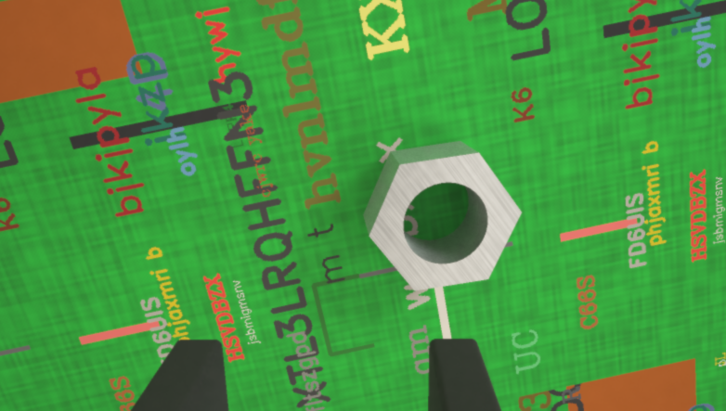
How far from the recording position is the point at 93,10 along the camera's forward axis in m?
0.15

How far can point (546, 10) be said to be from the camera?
15.9 cm

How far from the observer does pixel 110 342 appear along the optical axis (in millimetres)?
177

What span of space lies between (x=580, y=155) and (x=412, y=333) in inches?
3.20

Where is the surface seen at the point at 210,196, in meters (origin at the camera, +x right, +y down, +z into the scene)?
(-0.048, -0.003, 0.166)

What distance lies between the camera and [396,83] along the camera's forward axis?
0.528 feet

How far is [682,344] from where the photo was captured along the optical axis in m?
0.20

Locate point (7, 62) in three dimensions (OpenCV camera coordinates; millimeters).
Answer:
(-101, -41, 150)

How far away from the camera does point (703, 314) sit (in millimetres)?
193

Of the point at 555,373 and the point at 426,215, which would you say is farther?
the point at 555,373

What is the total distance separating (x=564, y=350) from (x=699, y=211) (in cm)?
6.5

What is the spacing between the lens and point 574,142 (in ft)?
0.56

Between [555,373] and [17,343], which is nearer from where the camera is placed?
[17,343]

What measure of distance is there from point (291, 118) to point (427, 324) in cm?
8.4

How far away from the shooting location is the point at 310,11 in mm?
153

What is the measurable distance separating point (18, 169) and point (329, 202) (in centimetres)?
9.4

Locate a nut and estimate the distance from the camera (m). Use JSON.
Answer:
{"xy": [460, 246], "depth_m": 0.164}
